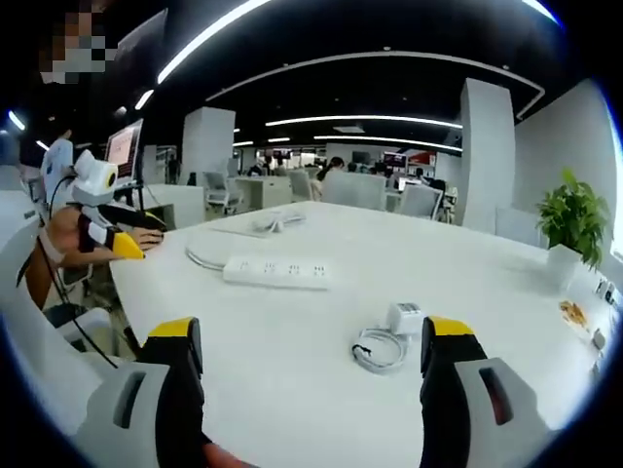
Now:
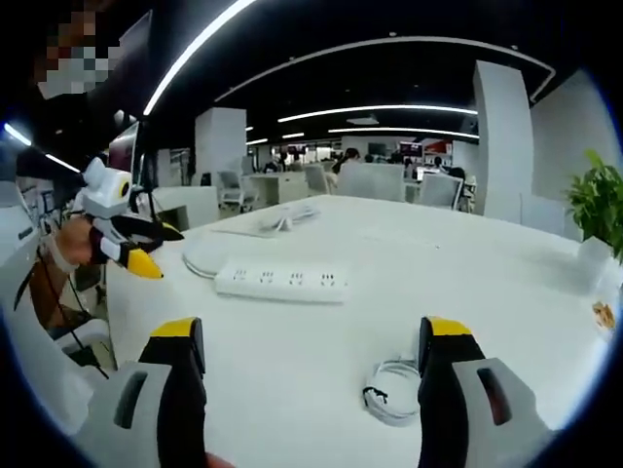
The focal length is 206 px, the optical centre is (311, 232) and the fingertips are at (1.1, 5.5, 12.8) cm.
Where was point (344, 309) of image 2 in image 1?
[331, 294]
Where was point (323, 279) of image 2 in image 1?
[316, 270]
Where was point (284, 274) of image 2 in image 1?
[284, 265]
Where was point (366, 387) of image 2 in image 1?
[354, 345]
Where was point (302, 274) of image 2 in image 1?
[298, 266]
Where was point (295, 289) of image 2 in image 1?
[292, 277]
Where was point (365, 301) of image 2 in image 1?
[349, 289]
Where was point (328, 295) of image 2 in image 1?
[318, 283]
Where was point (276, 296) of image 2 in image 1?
[277, 283]
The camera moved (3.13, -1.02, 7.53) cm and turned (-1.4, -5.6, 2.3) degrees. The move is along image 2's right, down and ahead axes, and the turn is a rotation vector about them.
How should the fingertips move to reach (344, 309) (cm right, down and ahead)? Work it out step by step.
Same point in image 1: (331, 294)
Lens distortion: too large to triangulate
Depth ~ 27.6 cm
Right of the camera ~ 4.7 cm
Down from the camera ~ 10.9 cm
From the fingertips = (right, down, depth) - fingertips = (4.7, 10.9, 27.6) - (1.1, 5.5, 12.8) = (3.6, 5.4, 14.8) cm
Between the fingers? no
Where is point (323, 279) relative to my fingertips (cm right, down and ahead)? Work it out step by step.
Same point in image 1: (316, 270)
Lens distortion: small
Corrected for the turn = (316, 270) rotated by (1.4, 5.6, -2.3) degrees = (338, 264)
Disparity in x = 338 - 323 = 15 px
Pixels from centre = 338 - 311 = 27 px
Depth = (focal length * move right - pixels from centre * move ahead) / disparity = (206 * 3.13 - 27 * 7.53) / 15 = (644.78 - 203.31) / 15 = 441.47 / 15 = 29.4 cm
Right of the camera = (x - centre x) * depth / focal length = (323 - 311) * 29.4 / 206 = 1.7 cm
Down from the camera = (y - centre y) * depth / focal length = (279 - 232) * 29.4 / 206 = 6.7 cm
From the fingertips = (right, down, depth) - fingertips = (1.7, 6.7, 29.4) - (1.1, 5.5, 12.8) = (0.6, 1.2, 16.6) cm
Between the fingers? no
